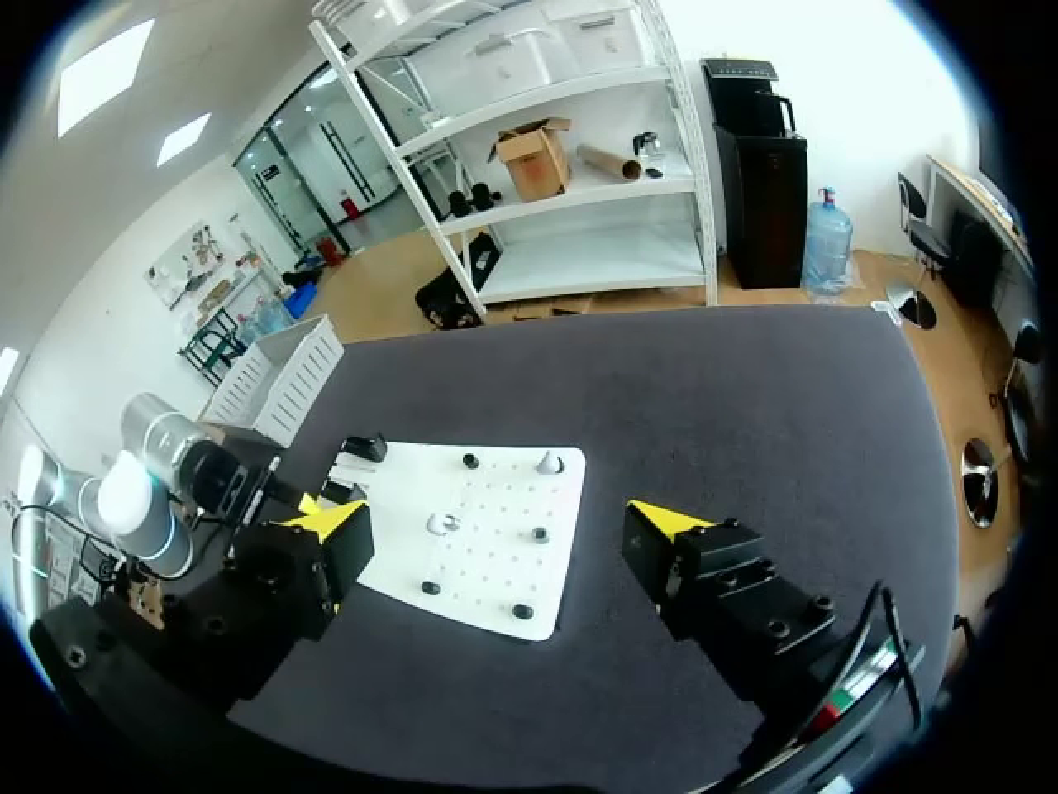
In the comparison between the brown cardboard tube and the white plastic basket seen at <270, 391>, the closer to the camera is the white plastic basket.
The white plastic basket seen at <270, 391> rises 79 mm from the tabletop.
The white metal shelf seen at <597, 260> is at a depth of 1561 mm.
